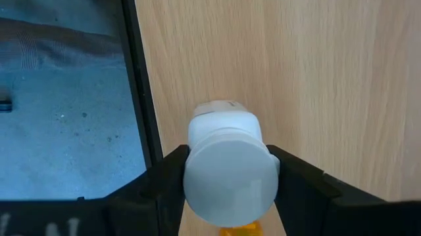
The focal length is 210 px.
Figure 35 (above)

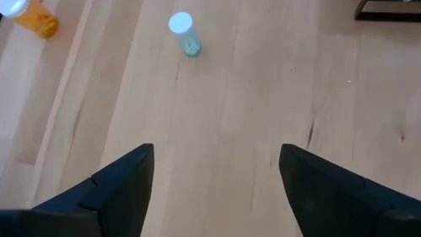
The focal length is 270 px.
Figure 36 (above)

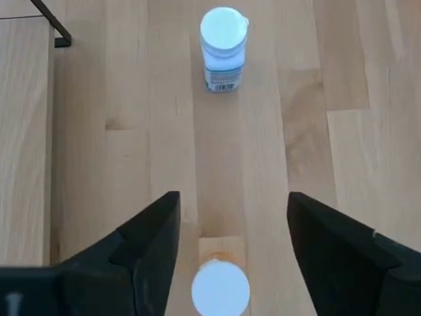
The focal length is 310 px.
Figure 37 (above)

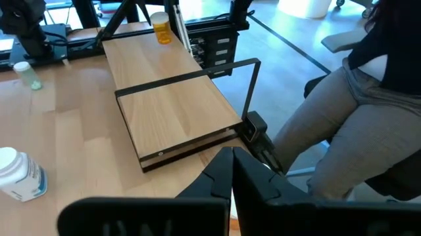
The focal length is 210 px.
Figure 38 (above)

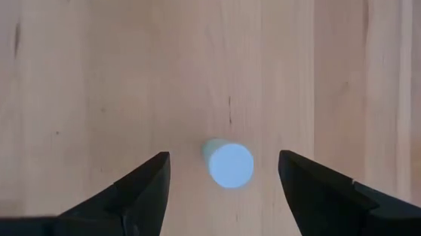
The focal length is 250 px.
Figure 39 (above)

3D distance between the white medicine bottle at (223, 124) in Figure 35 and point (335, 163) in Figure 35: 0.129m
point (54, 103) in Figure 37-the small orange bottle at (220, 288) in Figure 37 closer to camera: the small orange bottle at (220, 288) in Figure 37
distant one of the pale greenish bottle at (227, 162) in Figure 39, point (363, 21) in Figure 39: point (363, 21) in Figure 39
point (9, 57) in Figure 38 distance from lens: 0.553m
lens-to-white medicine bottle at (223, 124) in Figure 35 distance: 0.099m
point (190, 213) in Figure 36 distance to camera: 0.304m
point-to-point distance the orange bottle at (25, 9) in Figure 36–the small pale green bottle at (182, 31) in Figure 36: 0.221m
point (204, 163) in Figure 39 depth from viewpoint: 0.203m
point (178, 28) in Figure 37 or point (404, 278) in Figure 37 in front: point (404, 278) in Figure 37
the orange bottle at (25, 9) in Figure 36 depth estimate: 0.334m
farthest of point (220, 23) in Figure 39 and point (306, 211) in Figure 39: point (220, 23) in Figure 39
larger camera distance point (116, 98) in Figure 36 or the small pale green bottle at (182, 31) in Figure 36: point (116, 98) in Figure 36
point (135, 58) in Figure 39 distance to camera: 0.198m
